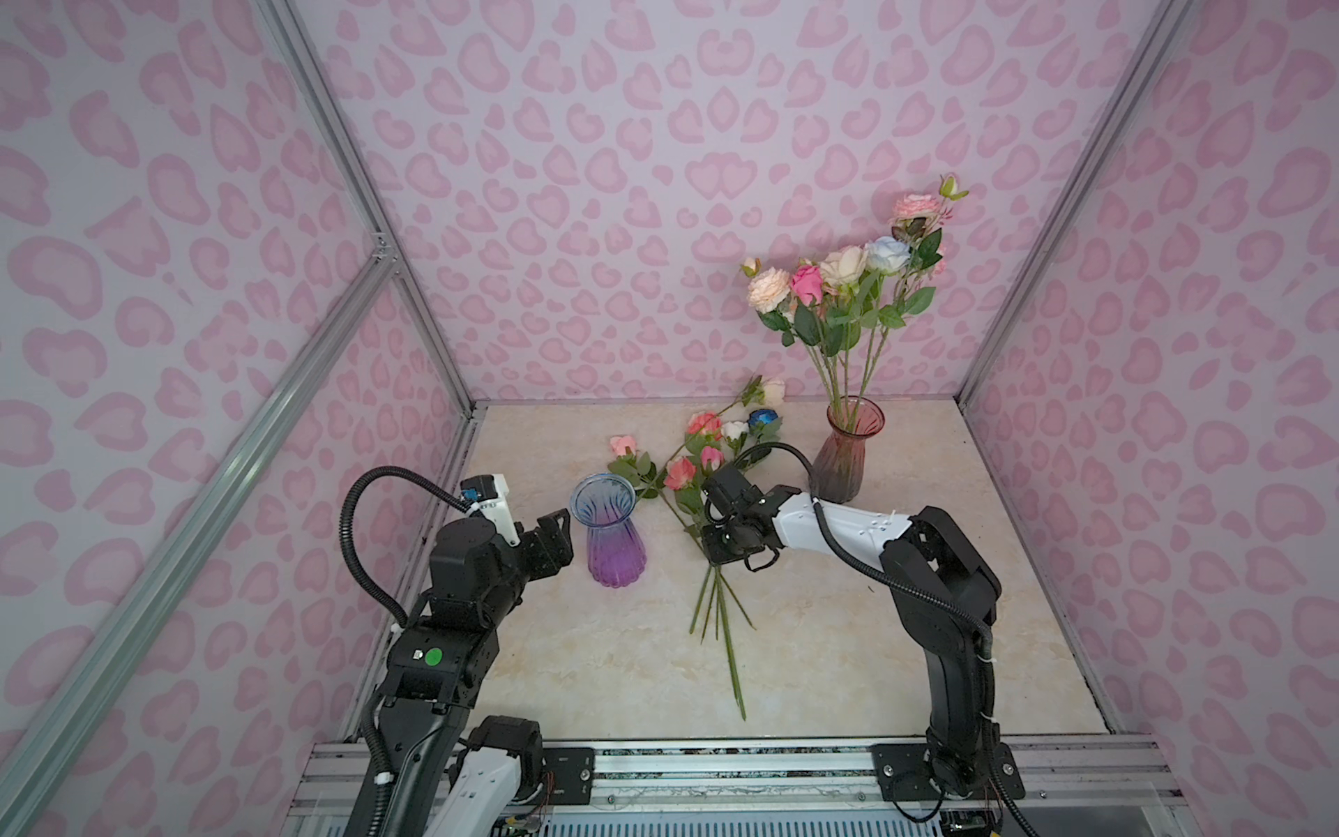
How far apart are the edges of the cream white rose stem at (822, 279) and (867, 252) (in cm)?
7.6
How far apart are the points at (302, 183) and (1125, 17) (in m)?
1.194
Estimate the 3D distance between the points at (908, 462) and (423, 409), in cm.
103.5
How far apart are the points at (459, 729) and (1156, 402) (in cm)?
100.4
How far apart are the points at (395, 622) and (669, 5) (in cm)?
85.6
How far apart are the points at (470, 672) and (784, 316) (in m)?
0.652
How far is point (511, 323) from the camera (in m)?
1.107
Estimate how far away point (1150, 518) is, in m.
0.788
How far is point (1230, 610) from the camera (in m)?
0.673
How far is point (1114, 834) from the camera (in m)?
0.721
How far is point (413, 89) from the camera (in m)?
0.788
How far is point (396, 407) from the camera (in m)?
1.010
